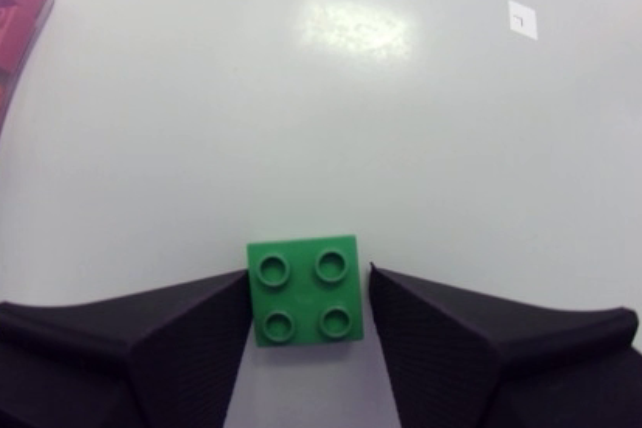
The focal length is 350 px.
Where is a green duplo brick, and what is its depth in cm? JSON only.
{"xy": [304, 272], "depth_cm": 9.9}
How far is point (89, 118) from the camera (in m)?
0.125
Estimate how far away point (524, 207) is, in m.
0.117
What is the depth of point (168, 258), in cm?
11.7
